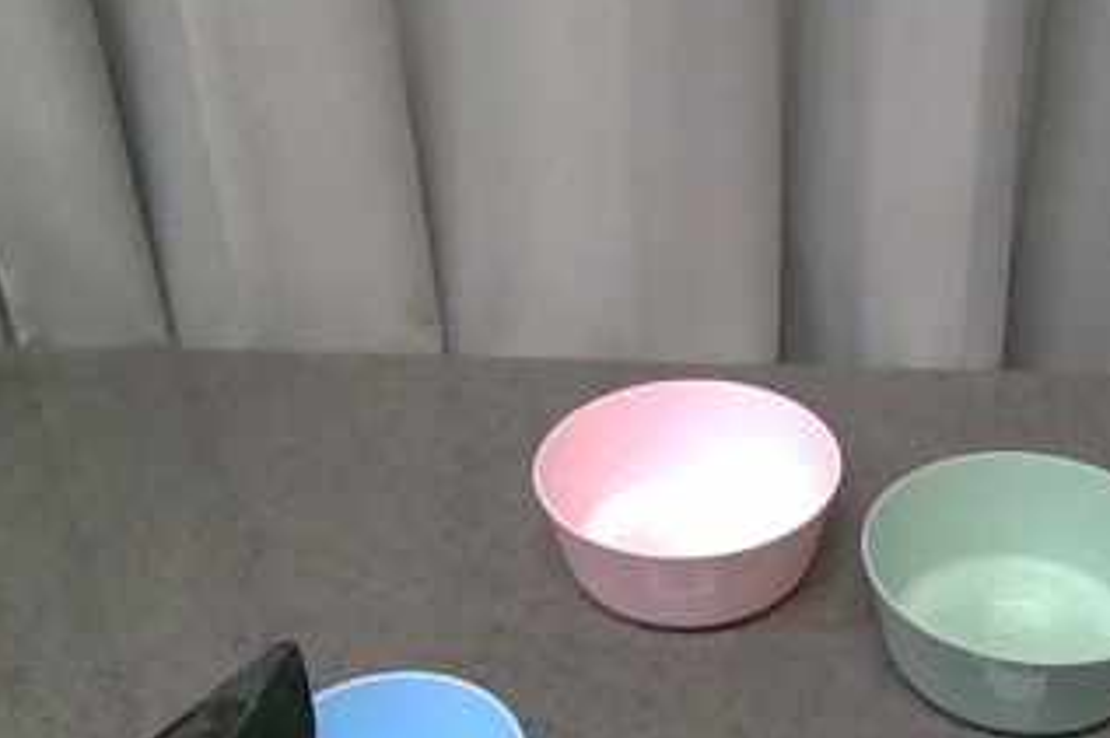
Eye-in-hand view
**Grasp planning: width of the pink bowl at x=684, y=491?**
The pink bowl at x=684, y=491: about 11.3 cm.

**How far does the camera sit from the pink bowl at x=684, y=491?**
Roughly 60.1 cm from the viewpoint.

